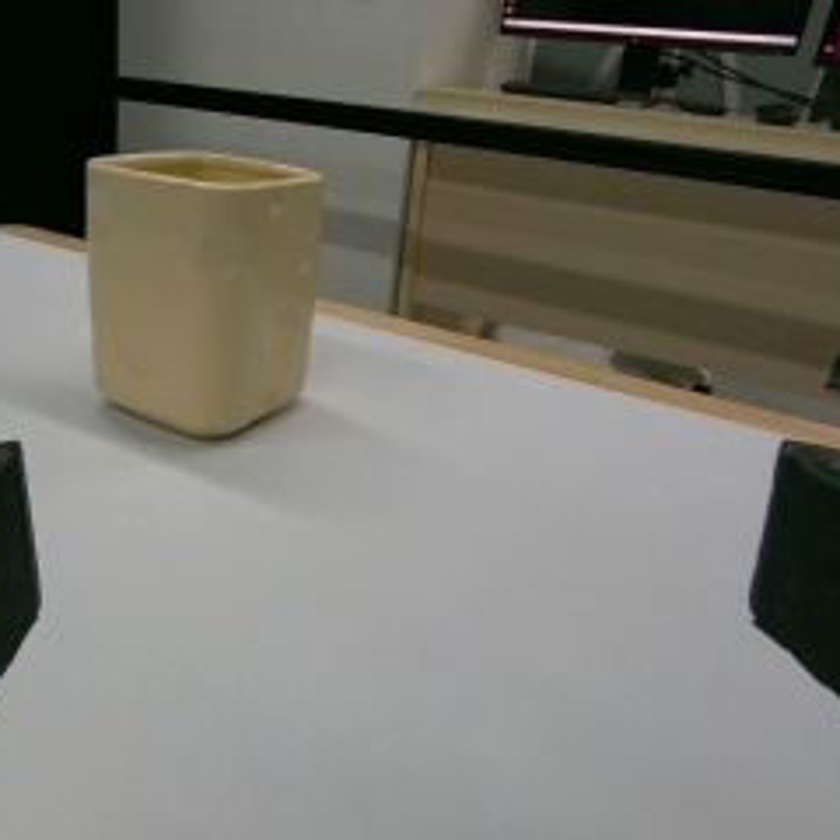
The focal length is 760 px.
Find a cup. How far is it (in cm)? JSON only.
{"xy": [204, 292], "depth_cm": 29.7}
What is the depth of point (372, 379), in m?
0.42
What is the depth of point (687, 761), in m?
0.20
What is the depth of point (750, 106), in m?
1.77
